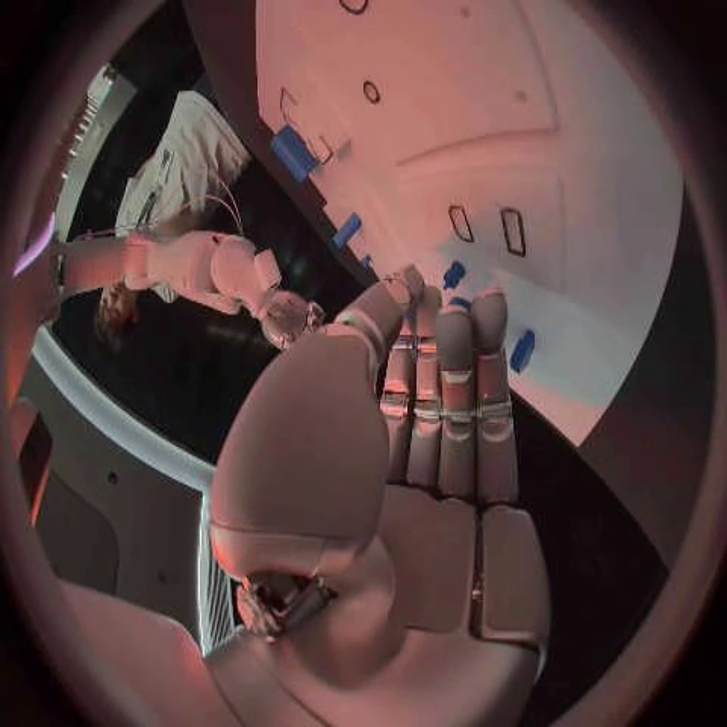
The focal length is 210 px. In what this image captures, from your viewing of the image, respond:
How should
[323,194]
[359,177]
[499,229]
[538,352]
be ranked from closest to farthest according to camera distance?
[499,229], [538,352], [359,177], [323,194]

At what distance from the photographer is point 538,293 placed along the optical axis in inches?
3.70

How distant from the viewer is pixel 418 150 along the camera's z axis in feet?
0.298

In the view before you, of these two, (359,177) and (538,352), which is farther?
(359,177)

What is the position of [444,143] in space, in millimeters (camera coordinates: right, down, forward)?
(39, -89, 75)

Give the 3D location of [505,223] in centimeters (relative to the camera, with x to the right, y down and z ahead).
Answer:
(7.3, -5.9, 8.3)

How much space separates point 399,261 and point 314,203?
0.763 feet

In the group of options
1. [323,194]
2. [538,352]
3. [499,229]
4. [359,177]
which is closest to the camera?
[499,229]

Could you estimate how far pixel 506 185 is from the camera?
2.67 inches

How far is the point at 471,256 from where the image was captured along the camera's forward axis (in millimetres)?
126

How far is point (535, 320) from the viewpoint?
11.2 centimetres

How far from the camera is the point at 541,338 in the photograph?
0.117 m

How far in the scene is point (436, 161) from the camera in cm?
9.1

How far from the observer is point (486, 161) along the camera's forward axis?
0.222 feet

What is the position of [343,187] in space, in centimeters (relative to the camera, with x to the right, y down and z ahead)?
(-2.7, -16.2, 20.0)

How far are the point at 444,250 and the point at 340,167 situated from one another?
0.131 m

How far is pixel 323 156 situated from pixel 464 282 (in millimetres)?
153

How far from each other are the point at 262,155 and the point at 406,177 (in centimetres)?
43.7

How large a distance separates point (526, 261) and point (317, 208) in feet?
1.221

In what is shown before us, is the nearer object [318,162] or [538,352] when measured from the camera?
[538,352]

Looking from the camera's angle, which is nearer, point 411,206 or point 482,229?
point 482,229

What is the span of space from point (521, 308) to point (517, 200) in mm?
68

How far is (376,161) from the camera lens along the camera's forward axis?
12.9 centimetres
